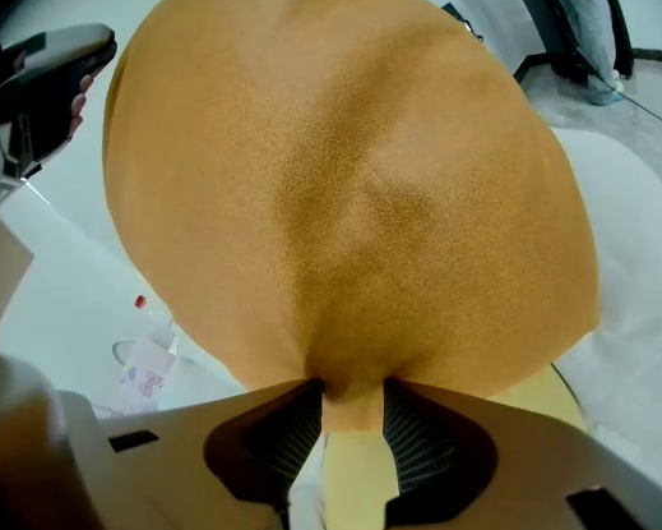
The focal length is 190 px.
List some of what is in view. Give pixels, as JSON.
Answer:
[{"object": "orange cushion", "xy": [359, 187]}]

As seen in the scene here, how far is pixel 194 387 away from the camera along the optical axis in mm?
267

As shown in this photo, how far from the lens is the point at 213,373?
28.8 centimetres

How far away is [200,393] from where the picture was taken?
261 millimetres

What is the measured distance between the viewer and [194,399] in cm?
25.3

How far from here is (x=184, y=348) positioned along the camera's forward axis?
0.985 feet

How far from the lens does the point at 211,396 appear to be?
262 mm

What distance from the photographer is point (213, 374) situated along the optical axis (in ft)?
0.946
